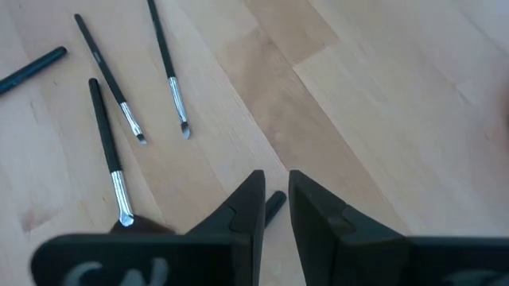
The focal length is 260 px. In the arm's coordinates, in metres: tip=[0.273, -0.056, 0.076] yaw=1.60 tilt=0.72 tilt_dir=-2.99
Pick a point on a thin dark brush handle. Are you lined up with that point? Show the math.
Thin dark brush handle: pixel (101, 115)
Spot straight below the gripper: (280, 206)
Offset right in the image ~ -0.139 m
Offset up in the image ~ 0.069 m
Image right, in the arm's axes = (cos(yaw), sin(yaw)) = (cos(1.60), sin(1.60)) = (-0.029, 1.000)
Image up, in the arm's axes = (-sin(yaw), cos(yaw)) = (-1.000, -0.029)
Move = offset right * image right + offset up * image up = -0.139 * (-0.029, 1.000) + 0.069 * (-1.000, -0.029) = (-0.065, -0.141) m
New position = tip + move = (0.273, -0.056) + (-0.065, -0.141) = (0.208, -0.197) m
Distance to move = sqrt((-0.065)**2 + (-0.141)**2) = 0.155 m
Lined up (within 0.02 m)? 0.155 >= 0.02, so no
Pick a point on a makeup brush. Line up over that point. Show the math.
Makeup brush: pixel (105, 70)
Spot straight below the gripper: (280, 206)
Offset right in the image ~ -0.143 m
Offset up in the image ~ 0.110 m
Image right, in the arm's axes = (cos(yaw), sin(yaw)) = (cos(1.60), sin(1.60)) = (-0.029, 1.000)
Image up, in the arm's axes = (-sin(yaw), cos(yaw)) = (-1.000, -0.029)
Move = offset right * image right + offset up * image up = -0.143 * (-0.029, 1.000) + 0.110 * (-1.000, -0.029) = (-0.106, -0.146) m
New position = tip + move = (0.273, -0.056) + (-0.106, -0.146) = (0.167, -0.202) m
Distance to move = sqrt((-0.106)**2 + (-0.146)**2) = 0.180 m
Lined up already (within 0.02 m)? 0.180 >= 0.02, so no
